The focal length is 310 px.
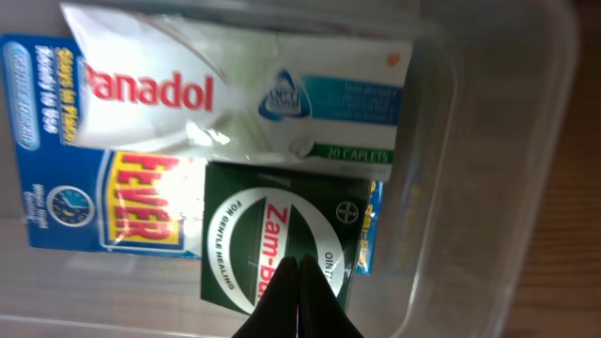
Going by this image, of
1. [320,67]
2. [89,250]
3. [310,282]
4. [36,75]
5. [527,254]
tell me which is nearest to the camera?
[310,282]

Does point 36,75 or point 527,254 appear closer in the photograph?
point 36,75

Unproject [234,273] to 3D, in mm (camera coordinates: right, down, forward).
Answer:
(-25, 42, 121)

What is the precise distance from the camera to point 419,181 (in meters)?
0.174

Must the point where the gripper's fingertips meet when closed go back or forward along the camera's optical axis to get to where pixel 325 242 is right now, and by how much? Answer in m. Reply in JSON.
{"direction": "forward", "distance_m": 0.022}

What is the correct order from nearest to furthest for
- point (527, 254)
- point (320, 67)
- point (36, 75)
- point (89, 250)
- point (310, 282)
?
point (310, 282) → point (320, 67) → point (36, 75) → point (89, 250) → point (527, 254)

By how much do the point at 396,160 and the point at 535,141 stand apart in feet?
0.256

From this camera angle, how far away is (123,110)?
0.367ft

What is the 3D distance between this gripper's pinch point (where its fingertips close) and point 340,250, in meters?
0.029

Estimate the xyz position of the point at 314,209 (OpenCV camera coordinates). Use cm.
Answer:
(0.6, 1.6, 11.5)

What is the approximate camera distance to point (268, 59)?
10.8 centimetres

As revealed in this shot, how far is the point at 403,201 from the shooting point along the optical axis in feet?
0.580

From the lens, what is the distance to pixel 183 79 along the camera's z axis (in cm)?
10.9

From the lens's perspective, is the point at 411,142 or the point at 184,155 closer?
the point at 184,155

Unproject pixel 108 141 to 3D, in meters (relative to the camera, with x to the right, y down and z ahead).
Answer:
(-0.072, -0.010, 0.115)

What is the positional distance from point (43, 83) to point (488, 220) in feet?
0.790

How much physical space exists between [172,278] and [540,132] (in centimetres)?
23.0

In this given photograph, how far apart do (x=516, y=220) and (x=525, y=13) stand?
0.372 feet

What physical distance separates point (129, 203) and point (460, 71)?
184 mm

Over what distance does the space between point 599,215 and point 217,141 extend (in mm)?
219

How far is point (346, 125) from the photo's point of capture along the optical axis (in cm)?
11.2

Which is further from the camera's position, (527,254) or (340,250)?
(527,254)

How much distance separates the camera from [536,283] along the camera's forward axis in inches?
7.33

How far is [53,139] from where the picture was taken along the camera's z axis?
0.141 metres

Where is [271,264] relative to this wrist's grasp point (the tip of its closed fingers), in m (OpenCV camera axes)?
(-0.010, 0.003, 0.025)

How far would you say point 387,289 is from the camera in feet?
0.619

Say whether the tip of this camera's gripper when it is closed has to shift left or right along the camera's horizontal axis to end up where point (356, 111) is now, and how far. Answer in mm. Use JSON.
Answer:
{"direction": "right", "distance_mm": 22}
